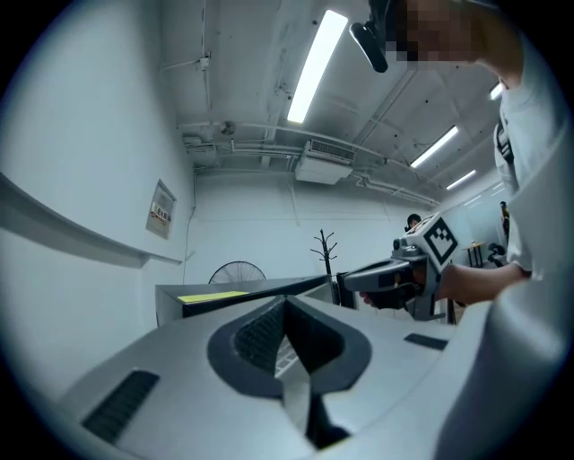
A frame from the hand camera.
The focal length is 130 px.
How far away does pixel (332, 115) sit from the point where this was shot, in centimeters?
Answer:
169 centimeters
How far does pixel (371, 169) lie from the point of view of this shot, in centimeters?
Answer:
257 centimeters
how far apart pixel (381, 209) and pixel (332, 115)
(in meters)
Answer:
2.37 meters
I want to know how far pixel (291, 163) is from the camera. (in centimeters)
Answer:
232 centimeters
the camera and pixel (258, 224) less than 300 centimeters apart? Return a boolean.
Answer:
true
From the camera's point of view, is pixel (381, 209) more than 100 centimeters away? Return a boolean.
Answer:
true
